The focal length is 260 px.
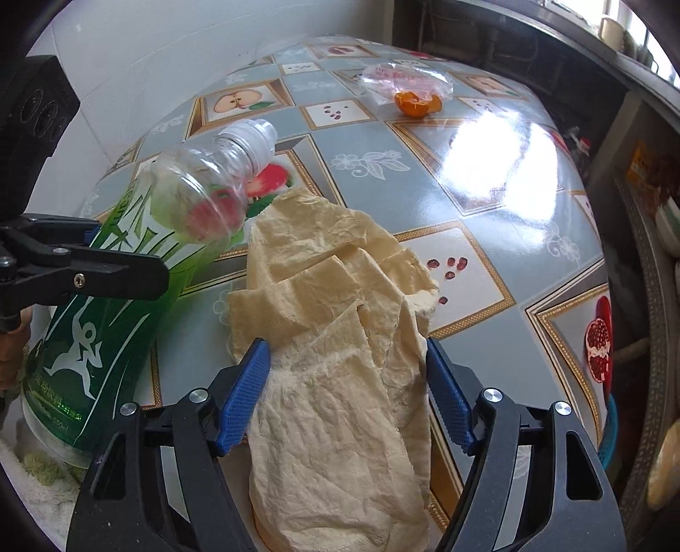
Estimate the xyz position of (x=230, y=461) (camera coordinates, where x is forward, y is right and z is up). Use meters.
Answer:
(0.095, -0.057, -0.088)

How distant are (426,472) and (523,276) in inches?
4.92

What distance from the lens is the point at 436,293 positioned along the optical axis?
0.129m

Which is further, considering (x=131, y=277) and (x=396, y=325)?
(x=396, y=325)

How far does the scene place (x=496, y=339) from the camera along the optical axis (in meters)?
0.121

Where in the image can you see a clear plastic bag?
(404, 79)

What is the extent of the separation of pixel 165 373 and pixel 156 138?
0.301 m

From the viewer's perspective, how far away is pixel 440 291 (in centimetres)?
13.7

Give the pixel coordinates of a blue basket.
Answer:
[608, 429]

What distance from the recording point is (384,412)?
0.313ft

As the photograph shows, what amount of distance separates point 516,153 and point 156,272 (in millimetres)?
305

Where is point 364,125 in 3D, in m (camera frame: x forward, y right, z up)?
(0.218, 0.016, 0.147)

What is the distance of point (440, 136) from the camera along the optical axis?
0.212 meters

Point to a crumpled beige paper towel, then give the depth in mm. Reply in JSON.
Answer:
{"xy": [332, 297], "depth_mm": 117}

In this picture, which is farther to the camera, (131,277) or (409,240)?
(409,240)

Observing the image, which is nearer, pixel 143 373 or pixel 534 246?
pixel 143 373

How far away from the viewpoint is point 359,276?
4.72 inches

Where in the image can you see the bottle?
(106, 333)

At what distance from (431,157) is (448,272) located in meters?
0.112

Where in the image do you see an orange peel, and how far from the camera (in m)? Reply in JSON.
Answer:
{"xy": [417, 103], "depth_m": 0.210}

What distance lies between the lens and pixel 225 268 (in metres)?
0.146

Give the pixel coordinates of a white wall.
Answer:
(149, 51)

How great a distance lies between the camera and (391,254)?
0.426ft
